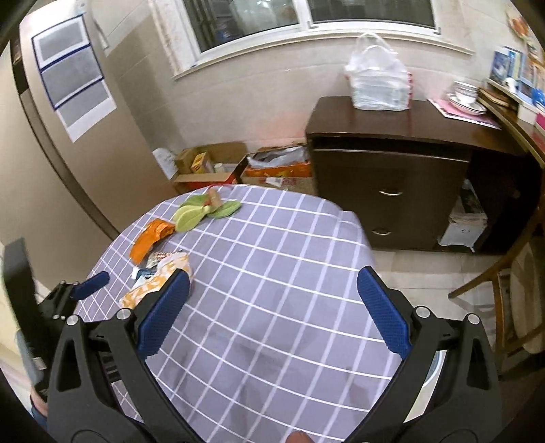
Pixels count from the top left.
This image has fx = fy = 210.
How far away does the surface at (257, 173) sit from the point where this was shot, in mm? The surface at (257, 173) sits about 1057 mm away.
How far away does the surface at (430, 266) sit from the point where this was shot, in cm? The depth is 79.6 cm.
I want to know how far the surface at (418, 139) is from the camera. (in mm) The camera is 493 mm from the surface at (418, 139).
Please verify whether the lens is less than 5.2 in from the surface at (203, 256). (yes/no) no
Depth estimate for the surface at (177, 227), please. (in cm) The surface at (177, 227) sits about 32.4 cm away.
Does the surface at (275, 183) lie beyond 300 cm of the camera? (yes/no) no
